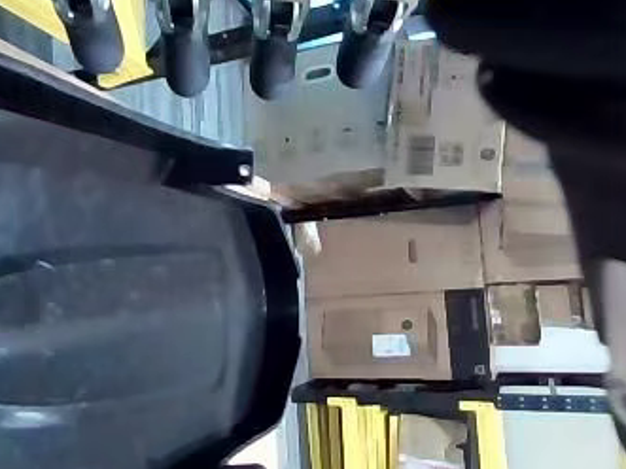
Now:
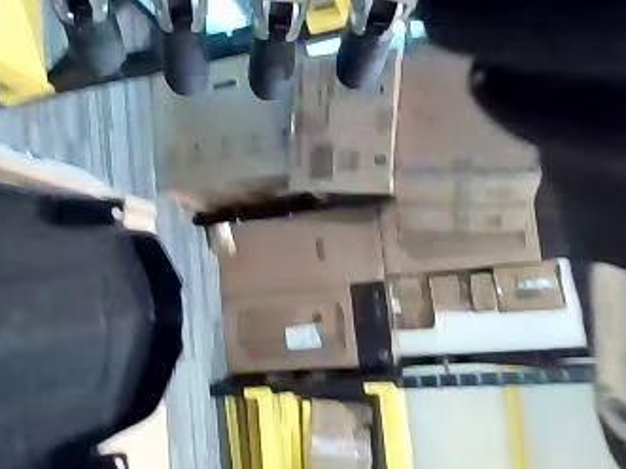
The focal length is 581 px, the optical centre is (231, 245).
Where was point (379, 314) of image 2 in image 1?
[476, 325]
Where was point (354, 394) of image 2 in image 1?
[447, 410]
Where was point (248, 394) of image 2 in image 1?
[332, 402]
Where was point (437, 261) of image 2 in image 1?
[545, 269]
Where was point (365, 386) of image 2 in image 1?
[460, 402]
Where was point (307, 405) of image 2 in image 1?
[394, 419]
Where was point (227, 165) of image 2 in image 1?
[319, 160]
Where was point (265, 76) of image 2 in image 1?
on the gripper
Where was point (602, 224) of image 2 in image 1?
on the gripper
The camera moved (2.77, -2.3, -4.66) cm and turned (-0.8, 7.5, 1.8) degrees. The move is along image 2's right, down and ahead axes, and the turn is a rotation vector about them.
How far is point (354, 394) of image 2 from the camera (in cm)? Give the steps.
Same point in image 1: (447, 410)
Lens distortion: small
With the camera's turn undone = (447, 410) rotated by (0.8, -7.5, -1.8) degrees = (368, 390)
Disparity in x = 368 - 354 = 14 px
Pixels from centre = 368 - 231 = 137 px
Depth = (focal length * move right - pixels from centre * move ahead) / disparity = (581 * 2.77 - 137 * (-4.66)) / 14 = (1609.37 - (-638.42)) / 14 = 2247.79 / 14 = 160.6 cm
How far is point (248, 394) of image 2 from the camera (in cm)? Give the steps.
Same point in image 1: (332, 402)
Lens distortion: small
With the camera's turn undone = (332, 402) rotated by (0.8, -7.5, -1.8) degrees = (259, 389)
Disparity in x = 259 - 248 = 11 px
Pixels from centre = 259 - 231 = 28 px
Depth = (focal length * move right - pixels from centre * move ahead) / disparity = (581 * 2.77 - 28 * (-4.66)) / 11 = (1609.37 - (-130.48)) / 11 = 1739.85 / 11 = 158.2 cm
